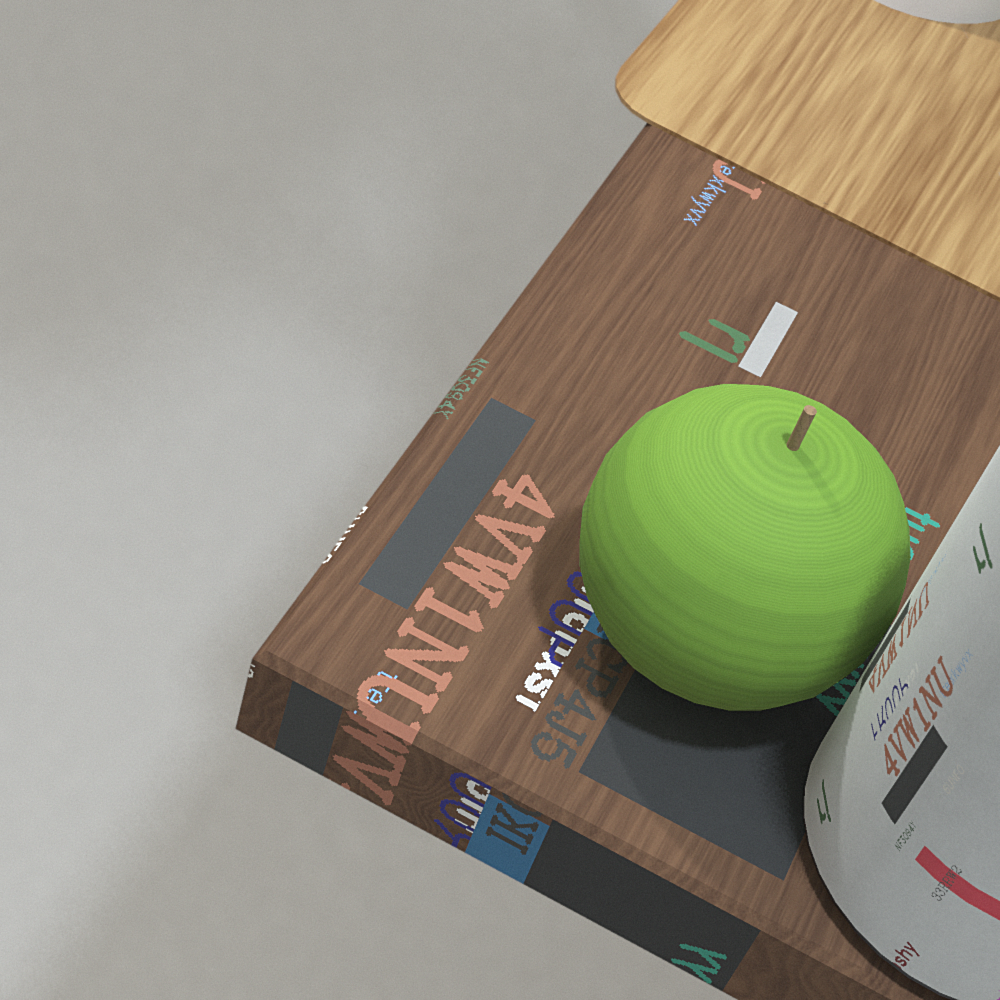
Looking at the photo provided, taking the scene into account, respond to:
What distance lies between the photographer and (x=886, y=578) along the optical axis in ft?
1.333

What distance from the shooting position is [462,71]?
1703mm

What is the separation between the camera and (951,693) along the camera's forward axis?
14.25 inches

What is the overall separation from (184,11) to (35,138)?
202 millimetres

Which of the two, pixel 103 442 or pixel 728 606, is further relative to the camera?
pixel 103 442

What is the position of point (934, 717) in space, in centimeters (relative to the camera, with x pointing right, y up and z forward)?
(7.5, -3.8, 36.8)

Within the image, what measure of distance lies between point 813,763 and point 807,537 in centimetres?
5.4

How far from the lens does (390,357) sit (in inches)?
58.05

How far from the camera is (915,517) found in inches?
19.16

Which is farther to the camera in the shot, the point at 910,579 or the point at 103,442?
the point at 103,442

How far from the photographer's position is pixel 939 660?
1.197 feet

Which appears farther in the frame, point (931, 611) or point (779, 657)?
point (779, 657)

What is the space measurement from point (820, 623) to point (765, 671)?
0.014 m

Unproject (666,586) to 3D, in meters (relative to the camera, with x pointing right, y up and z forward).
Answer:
(0.031, -0.016, 0.399)

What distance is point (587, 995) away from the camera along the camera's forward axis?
1.184m

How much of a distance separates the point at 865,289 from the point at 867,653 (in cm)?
14.8

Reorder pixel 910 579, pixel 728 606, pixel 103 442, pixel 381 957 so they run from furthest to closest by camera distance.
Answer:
pixel 103 442 > pixel 381 957 > pixel 910 579 > pixel 728 606

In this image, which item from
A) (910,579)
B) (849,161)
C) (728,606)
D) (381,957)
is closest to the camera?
(728,606)

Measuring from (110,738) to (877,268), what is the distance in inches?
30.55

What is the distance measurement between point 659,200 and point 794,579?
0.172 meters

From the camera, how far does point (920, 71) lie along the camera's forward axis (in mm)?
602

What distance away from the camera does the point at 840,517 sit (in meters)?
0.399

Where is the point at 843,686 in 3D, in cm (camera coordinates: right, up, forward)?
(7.2, -3.9, 44.9)
